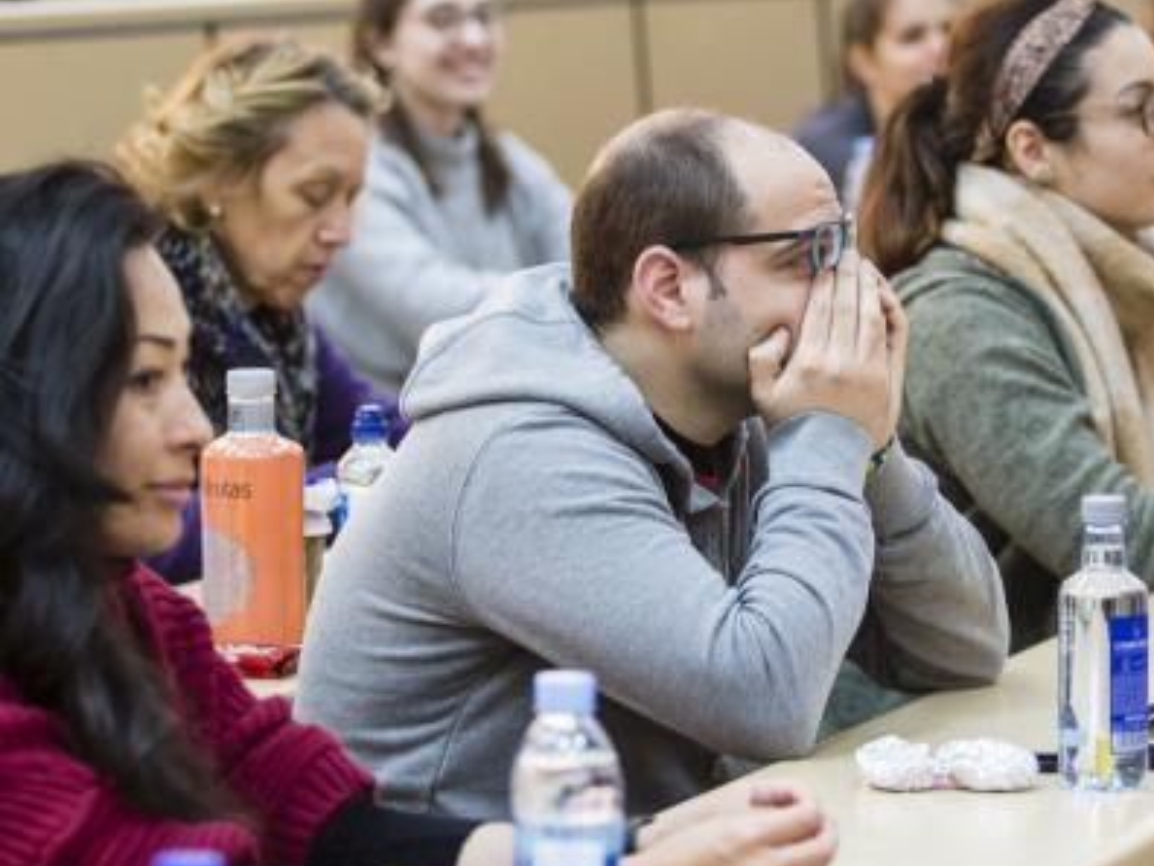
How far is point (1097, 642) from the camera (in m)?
2.615
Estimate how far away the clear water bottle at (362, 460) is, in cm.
362.1
